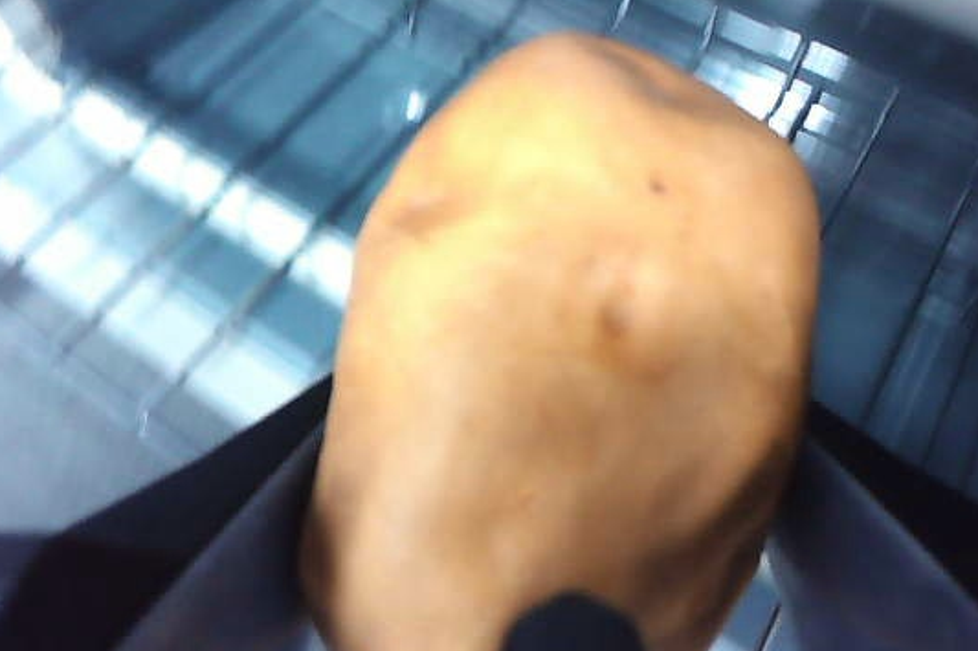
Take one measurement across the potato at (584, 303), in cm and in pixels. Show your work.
True size: about 6.4 cm
Endpoints: (529, 607), (631, 48)
Size in pixels = sqrt((631 - 529)^2 + (607 - 48)^2) = 568 px
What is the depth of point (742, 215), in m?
0.09
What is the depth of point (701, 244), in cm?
8.5
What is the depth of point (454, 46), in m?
0.26
